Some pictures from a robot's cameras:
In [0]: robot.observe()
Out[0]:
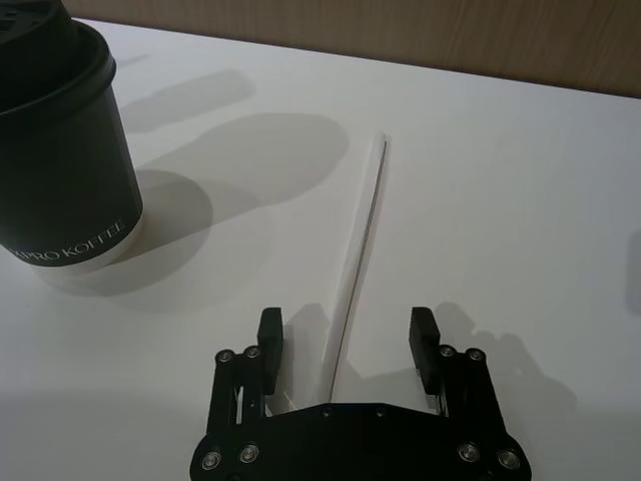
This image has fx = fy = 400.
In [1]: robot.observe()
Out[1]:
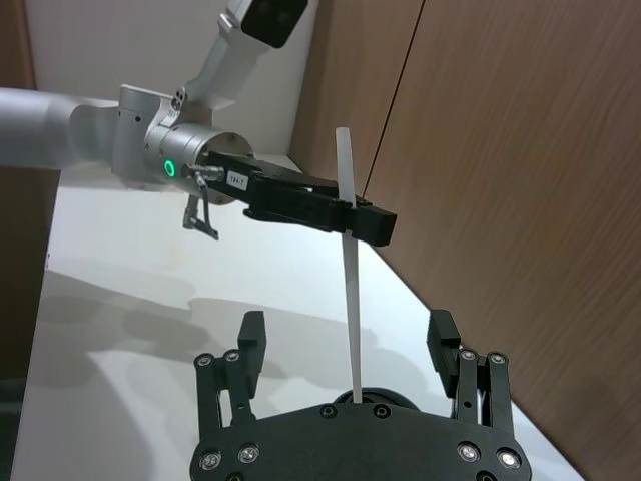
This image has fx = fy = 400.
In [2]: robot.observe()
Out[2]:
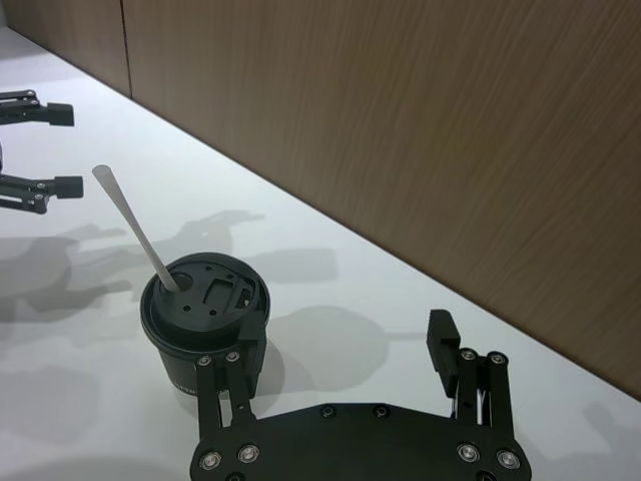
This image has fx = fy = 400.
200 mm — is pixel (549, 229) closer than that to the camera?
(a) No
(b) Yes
(a) No

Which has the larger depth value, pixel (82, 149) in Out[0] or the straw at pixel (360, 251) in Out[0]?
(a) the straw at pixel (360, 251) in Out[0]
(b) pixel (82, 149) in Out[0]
(a) the straw at pixel (360, 251) in Out[0]

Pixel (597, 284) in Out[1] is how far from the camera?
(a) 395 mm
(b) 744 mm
(a) 395 mm

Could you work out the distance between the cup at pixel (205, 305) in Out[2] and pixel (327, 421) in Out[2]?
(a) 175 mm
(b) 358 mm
(a) 175 mm

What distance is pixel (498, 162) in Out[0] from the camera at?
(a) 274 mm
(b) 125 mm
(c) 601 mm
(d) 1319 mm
(a) 274 mm

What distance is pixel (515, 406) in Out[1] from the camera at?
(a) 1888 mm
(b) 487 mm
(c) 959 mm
(b) 487 mm

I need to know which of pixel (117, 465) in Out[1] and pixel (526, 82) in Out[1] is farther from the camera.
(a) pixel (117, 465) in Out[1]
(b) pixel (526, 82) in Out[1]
(b) pixel (526, 82) in Out[1]

